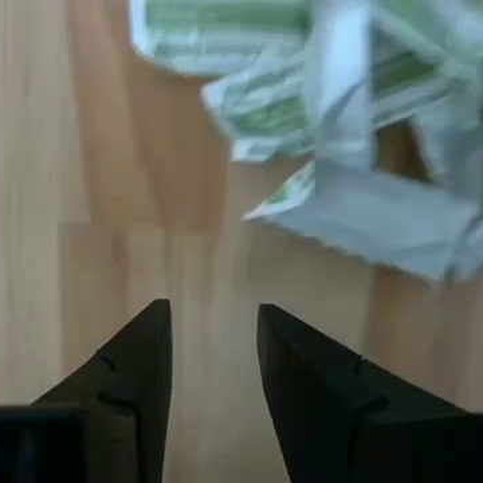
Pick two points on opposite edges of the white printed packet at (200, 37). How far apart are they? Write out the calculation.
Actual size ≈ 3.9 cm
Edge pixels: (132, 37), (305, 37)
Size in pixels = 305 - 132 = 173 px
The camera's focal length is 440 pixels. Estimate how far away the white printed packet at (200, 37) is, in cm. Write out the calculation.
Distance = focal length × actual size / size in pixels = 440 × 3.9 / 173 = 9.9 cm
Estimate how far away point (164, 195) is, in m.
0.113
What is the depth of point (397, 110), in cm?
9.5
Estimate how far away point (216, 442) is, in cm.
13.8
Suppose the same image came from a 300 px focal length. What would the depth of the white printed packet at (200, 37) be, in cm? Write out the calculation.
Distance = focal length × actual size / size in pixels = 300 × 3.9 / 173 = 6.8 cm
